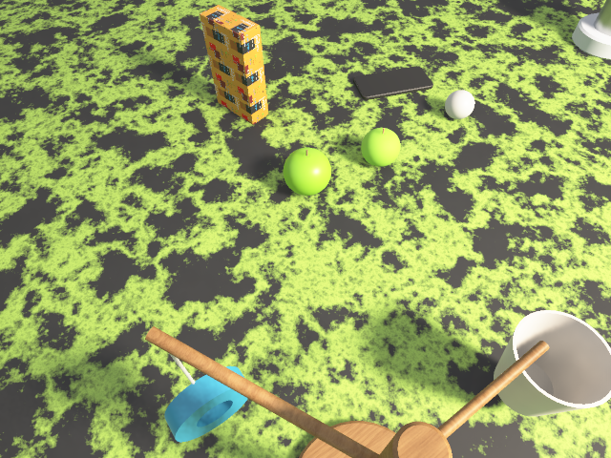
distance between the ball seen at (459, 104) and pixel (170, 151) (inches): 19.4
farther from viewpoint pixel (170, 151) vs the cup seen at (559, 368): pixel (170, 151)
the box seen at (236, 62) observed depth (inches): 26.3
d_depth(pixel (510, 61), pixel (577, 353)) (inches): 17.5
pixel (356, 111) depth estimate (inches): 30.4
